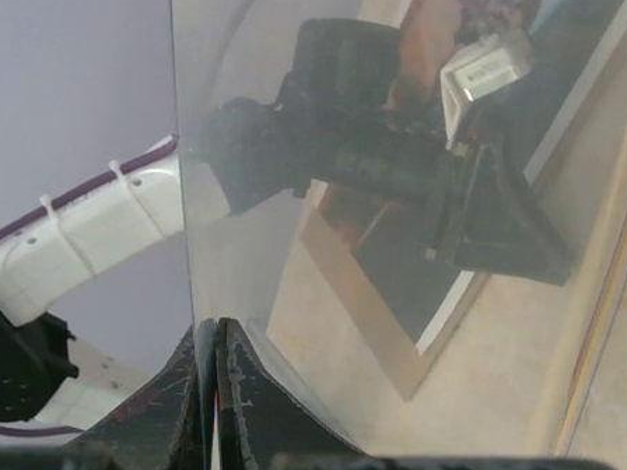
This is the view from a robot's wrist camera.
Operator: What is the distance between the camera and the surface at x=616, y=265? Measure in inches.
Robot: 17.2 in
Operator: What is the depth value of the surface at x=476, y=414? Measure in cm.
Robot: 51.7 cm
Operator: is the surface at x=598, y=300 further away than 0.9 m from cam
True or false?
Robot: false
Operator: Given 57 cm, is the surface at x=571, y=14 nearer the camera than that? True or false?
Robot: true
